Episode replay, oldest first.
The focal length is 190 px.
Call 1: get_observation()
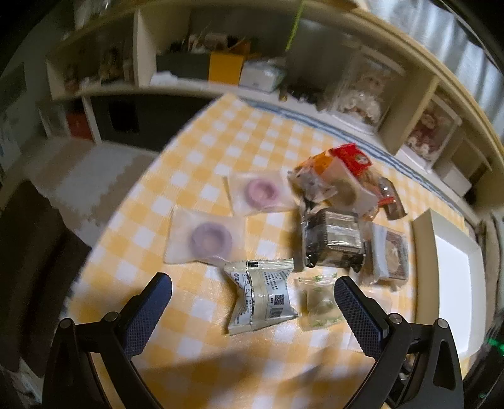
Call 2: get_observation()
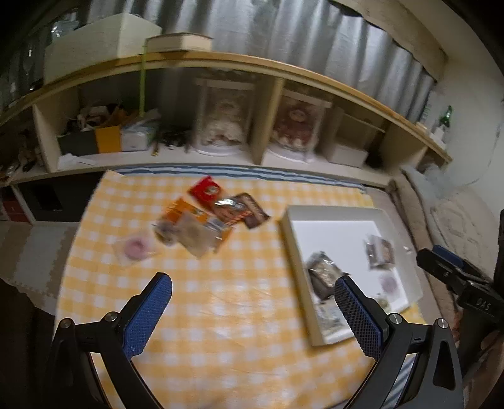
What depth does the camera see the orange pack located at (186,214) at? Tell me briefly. Looks like 38.8 centimeters.
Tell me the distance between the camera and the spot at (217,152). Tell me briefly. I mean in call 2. 57.0 centimeters, roughly.
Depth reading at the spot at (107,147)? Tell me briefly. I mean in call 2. 48.4 centimeters.
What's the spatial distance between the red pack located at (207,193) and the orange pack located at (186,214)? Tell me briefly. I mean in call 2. Close to 7.5 centimeters.
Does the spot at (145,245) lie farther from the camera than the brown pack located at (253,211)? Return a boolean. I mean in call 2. false
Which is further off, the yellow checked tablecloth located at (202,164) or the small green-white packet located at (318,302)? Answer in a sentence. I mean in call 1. That would be the yellow checked tablecloth.
